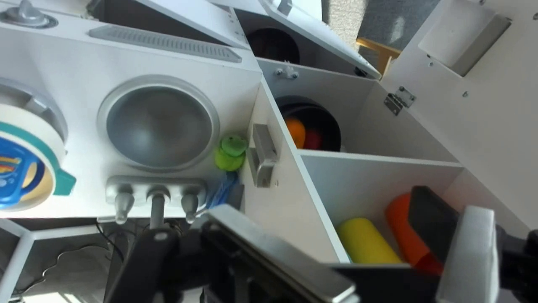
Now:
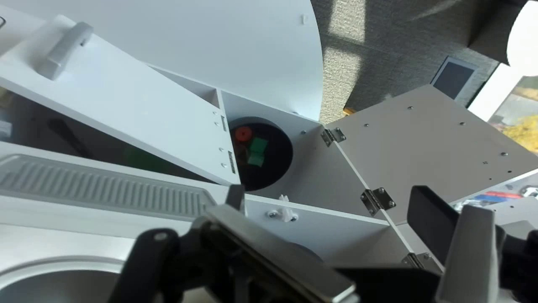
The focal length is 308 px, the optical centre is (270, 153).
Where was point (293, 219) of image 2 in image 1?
[294, 75]
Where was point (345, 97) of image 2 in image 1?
[356, 27]
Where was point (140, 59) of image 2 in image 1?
out of view
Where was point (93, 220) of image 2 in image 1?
[161, 52]
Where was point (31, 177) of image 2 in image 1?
[122, 34]
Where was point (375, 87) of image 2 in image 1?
[385, 12]
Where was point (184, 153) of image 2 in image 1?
[209, 27]
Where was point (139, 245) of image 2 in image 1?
on the gripper
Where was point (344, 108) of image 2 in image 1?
[357, 39]
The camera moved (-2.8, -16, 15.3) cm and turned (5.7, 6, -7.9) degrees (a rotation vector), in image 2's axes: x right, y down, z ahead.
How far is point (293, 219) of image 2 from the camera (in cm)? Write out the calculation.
Same point in image 1: (294, 75)
Lens distortion: small
Without the rotation = (294, 75) rotated by (-5.7, -6, 7.9) degrees = (270, 109)
Shift in y = 109 − 219 = -110 px
Pixels from centre = 109 − 153 = -44 px
Depth = (focal length × move down − pixels from centre × move ahead) / shift = (308 × (-16) − (-44) × 15.3) / (-110) = (-4928 − (-673.2)) / (-110) = -4254.8 / (-110) = 38.7 cm
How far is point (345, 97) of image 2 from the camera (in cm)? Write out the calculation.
Same point in image 1: (356, 27)
Lens distortion: small
Without the rotation = (356, 27) rotated by (-5.7, -6, 7.9) degrees = (333, 74)
Shift in y = 74 − 97 = -23 px
Pixels from centre = 74 − 153 = -79 px
Depth = (focal length × move down − pixels from centre × move ahead) / shift = (308 × (-16) − (-79) × 15.3) / (-23) = (-4928 − (-1208.7)) / (-23) = -3719.3 / (-23) = 161.7 cm
